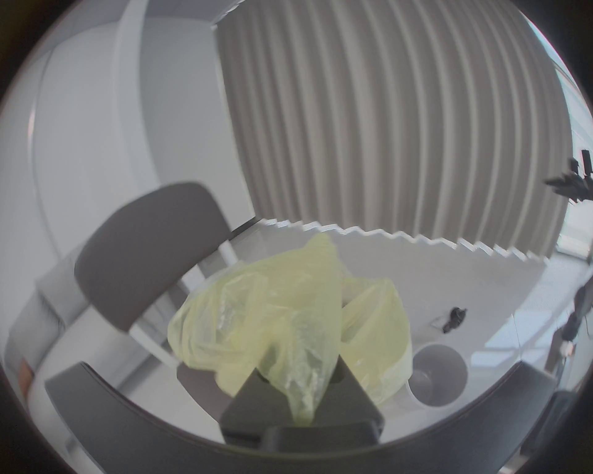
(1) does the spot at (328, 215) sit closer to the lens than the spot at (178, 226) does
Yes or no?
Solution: No.
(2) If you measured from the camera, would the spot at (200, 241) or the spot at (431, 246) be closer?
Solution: The spot at (200, 241).
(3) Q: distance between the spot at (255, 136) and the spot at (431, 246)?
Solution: 6.7 ft.
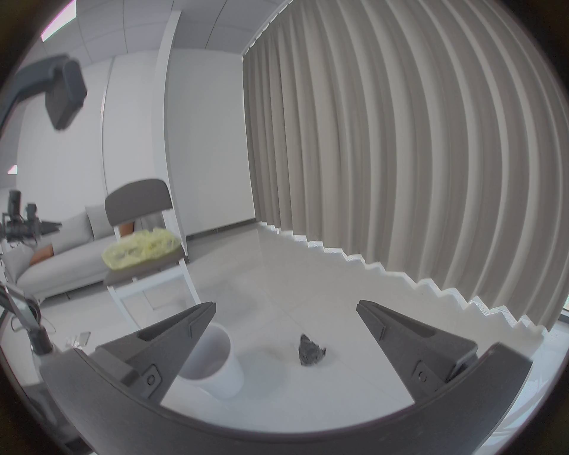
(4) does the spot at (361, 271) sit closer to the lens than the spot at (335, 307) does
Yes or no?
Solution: No.
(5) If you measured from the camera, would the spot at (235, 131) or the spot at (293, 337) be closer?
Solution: The spot at (293, 337).
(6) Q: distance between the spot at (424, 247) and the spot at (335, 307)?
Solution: 2.1 ft.
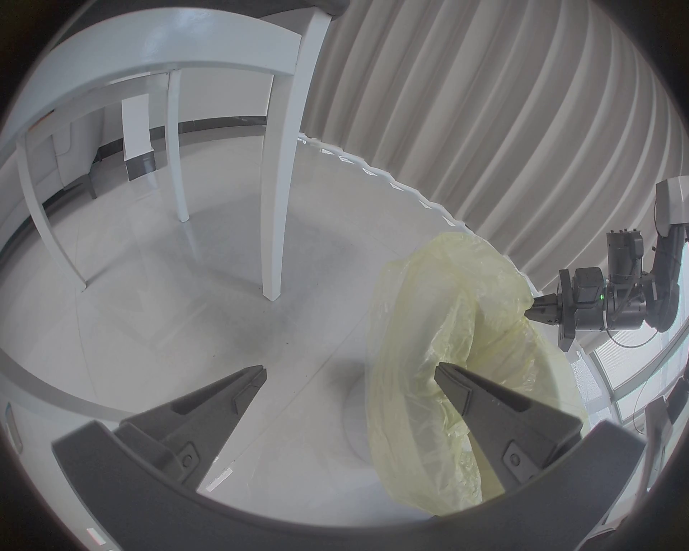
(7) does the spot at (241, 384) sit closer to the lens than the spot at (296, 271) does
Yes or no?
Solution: Yes.
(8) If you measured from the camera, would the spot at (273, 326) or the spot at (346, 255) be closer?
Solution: The spot at (273, 326).
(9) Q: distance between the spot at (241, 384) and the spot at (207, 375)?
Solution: 0.9 ft.
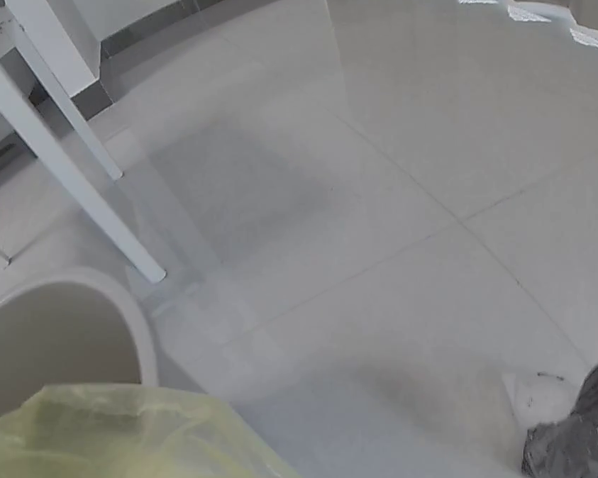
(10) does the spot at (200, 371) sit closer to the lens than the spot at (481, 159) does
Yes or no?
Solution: Yes.
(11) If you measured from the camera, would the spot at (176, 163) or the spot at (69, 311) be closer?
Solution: The spot at (69, 311).
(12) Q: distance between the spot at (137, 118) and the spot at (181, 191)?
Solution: 1.5 ft.
